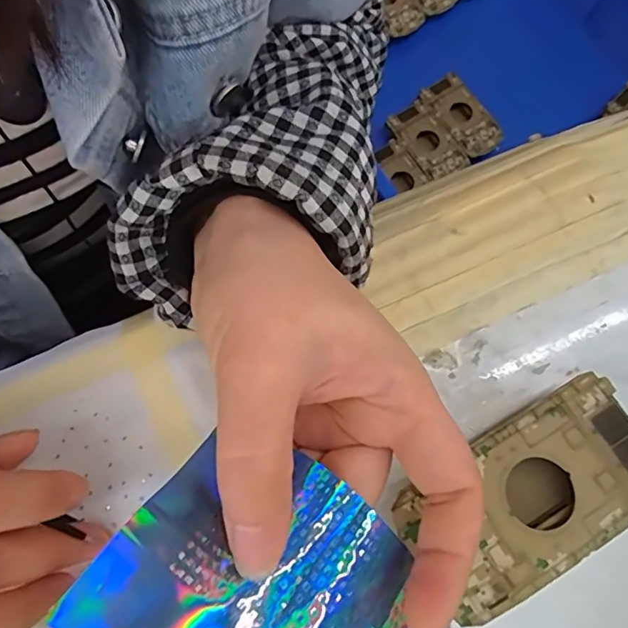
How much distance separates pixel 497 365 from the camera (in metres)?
0.23

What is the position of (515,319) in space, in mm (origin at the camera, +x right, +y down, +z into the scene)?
(88, 2, 233)

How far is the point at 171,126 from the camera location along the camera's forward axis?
0.21 meters

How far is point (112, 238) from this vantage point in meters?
0.20

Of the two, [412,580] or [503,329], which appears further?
[503,329]

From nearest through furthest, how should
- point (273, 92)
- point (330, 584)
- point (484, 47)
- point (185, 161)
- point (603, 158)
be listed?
point (330, 584), point (185, 161), point (273, 92), point (603, 158), point (484, 47)

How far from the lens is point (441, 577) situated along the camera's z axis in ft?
0.50

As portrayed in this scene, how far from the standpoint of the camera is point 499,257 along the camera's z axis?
0.764ft

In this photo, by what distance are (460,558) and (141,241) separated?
16.1cm

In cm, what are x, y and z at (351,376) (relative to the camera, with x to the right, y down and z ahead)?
(1.1, 1.9, 16.1)

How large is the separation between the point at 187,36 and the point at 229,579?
0.17 metres

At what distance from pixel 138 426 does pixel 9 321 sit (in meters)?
0.13

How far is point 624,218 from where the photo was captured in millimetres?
242

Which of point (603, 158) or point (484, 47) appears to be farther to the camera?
point (484, 47)

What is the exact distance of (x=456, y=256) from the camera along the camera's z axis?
0.23 m

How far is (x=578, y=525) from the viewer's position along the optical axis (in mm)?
189

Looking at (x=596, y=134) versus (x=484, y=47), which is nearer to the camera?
(x=596, y=134)

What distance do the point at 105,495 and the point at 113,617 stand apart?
8.3cm

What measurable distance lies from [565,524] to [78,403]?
19.5cm

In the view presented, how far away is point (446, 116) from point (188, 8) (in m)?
0.45

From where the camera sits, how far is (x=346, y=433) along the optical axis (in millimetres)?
173

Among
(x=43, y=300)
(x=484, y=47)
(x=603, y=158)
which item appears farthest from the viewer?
(x=484, y=47)

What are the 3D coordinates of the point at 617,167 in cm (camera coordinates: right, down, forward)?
(14.1, -6.8, 24.7)
